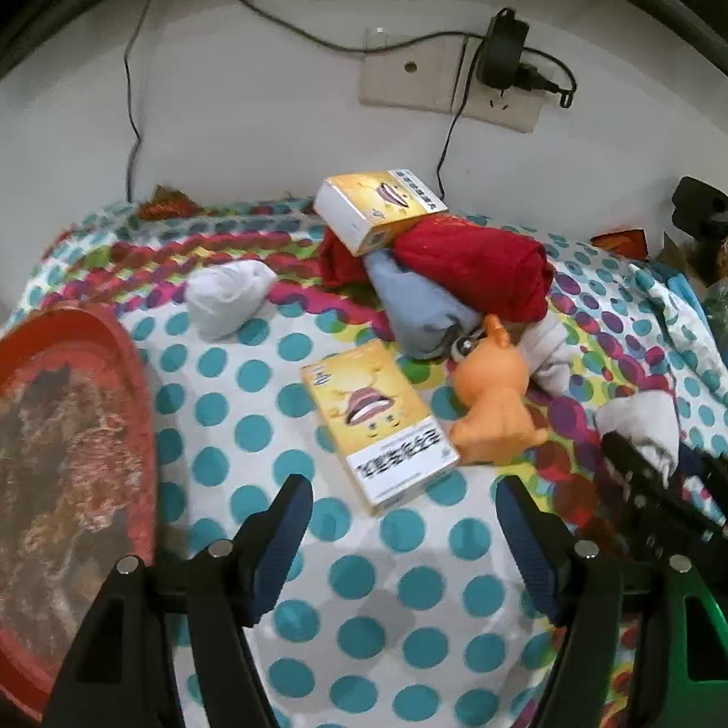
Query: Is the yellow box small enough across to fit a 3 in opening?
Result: yes
